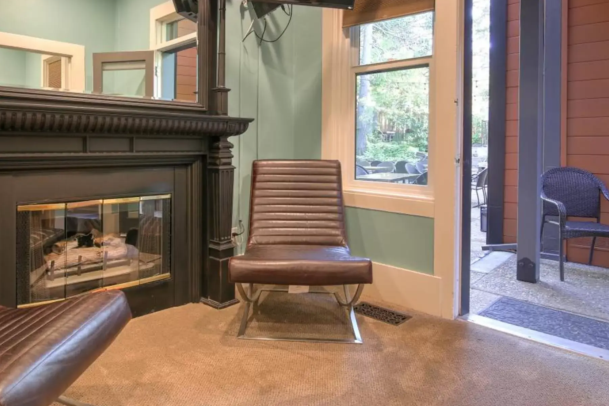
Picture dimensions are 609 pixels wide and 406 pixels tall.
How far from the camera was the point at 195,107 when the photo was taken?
2.53 meters

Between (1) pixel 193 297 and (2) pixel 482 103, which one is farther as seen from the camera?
(2) pixel 482 103

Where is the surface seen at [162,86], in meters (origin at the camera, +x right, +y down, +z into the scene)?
(-0.87, -0.71, 2.40)

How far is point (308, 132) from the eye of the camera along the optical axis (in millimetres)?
3286

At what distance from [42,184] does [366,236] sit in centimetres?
206

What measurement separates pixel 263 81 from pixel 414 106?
1.09m

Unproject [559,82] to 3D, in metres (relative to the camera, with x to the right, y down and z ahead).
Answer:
(2.44, -1.20, 4.22)

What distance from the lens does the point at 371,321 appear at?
2.61 metres

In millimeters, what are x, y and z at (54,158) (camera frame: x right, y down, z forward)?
(-1260, -227, 1980)

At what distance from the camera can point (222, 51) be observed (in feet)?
8.26

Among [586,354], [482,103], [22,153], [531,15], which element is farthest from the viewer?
[482,103]

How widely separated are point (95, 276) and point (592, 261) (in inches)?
166

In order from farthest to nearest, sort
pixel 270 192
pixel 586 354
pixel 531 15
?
pixel 531 15
pixel 270 192
pixel 586 354

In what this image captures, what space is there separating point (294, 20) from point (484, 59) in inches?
98.5

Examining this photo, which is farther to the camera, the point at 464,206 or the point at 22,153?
the point at 464,206

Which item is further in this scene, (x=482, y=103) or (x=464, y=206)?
(x=482, y=103)

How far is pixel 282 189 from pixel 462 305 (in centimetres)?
133

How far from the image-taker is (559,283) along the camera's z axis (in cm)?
368

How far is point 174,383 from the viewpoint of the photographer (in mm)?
1817

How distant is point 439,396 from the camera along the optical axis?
186 cm

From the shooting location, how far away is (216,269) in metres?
2.65

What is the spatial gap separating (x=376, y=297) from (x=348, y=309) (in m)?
0.54

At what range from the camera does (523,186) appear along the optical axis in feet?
12.3
